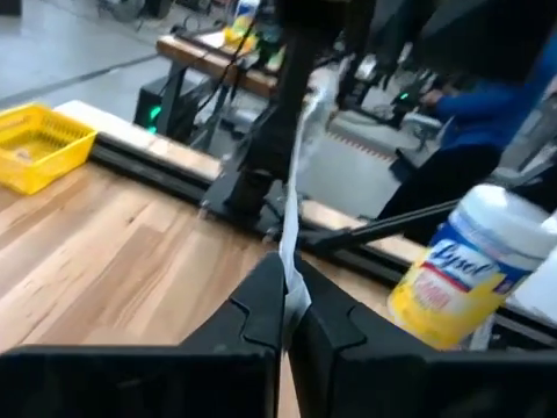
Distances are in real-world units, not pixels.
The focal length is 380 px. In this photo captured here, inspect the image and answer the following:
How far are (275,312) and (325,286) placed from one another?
0.017 m

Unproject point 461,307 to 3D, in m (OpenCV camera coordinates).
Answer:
(0.222, 0.120, 0.475)

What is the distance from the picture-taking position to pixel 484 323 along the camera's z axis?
537mm

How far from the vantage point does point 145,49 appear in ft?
13.898

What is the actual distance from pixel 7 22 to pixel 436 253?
4.402 m

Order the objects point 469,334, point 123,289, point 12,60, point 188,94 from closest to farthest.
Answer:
point 123,289
point 469,334
point 188,94
point 12,60

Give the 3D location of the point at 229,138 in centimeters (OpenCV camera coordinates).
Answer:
(-36.5, -51.2, 272.9)

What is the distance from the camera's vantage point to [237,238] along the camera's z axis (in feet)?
1.853

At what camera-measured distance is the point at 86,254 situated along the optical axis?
1.390 feet

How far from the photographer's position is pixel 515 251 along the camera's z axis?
0.431m

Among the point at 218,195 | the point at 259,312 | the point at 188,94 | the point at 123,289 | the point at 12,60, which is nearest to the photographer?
the point at 259,312

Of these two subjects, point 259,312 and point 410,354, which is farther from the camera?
point 259,312

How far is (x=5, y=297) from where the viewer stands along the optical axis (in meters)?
0.339

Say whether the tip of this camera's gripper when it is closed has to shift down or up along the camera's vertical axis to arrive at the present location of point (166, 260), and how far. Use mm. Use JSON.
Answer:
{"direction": "down", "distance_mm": 46}

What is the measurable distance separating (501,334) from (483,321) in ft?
0.548

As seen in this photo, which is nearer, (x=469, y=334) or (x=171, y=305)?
(x=171, y=305)

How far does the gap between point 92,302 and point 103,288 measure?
0.023 metres

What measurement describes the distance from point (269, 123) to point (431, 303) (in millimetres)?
315

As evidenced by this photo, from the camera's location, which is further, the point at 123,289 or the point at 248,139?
the point at 248,139

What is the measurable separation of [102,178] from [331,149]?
3.181 metres

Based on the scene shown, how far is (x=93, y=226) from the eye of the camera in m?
0.466

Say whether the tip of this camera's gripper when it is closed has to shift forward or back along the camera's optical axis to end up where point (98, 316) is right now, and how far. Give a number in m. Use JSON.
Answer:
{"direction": "forward", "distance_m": 0.255}

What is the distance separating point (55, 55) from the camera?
3.125 metres

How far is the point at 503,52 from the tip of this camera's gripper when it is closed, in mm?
138

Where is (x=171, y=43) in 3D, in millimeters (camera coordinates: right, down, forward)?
(-435, -669, 1489)

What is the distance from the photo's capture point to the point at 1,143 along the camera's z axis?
49.7 cm

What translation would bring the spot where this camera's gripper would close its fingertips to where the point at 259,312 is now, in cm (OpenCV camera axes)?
(-0.5, -0.1, -4.0)
